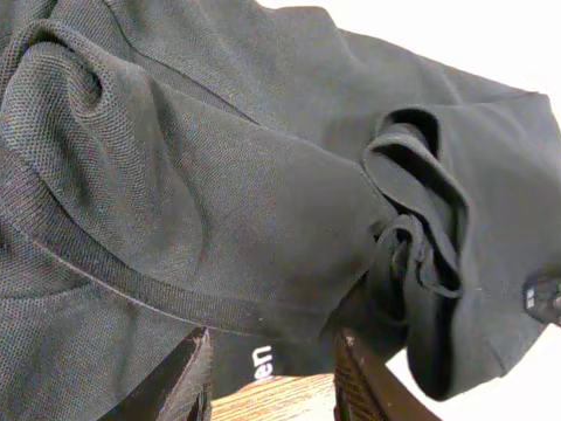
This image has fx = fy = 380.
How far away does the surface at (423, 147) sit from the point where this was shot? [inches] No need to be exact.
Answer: 8 inches
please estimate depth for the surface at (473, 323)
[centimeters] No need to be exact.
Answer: 21 centimeters
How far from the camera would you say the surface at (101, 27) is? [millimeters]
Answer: 150 millimeters
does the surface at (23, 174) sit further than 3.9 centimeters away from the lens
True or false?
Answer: true
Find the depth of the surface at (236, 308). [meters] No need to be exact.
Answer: 0.15 meters
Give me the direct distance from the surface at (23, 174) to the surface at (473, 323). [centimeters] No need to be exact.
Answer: 22 centimeters
